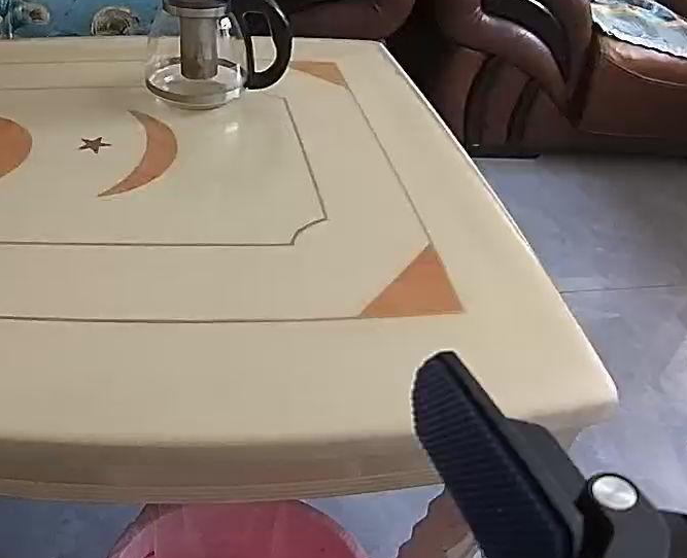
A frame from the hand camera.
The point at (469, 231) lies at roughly 669 mm from the camera.
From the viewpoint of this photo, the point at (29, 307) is 480 mm away.
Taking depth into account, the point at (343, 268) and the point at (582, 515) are 509 mm apart.
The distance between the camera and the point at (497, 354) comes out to 536 mm.
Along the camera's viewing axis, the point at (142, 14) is 1274 mm out.
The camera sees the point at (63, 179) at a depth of 627 mm.
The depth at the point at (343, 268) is 591 mm.
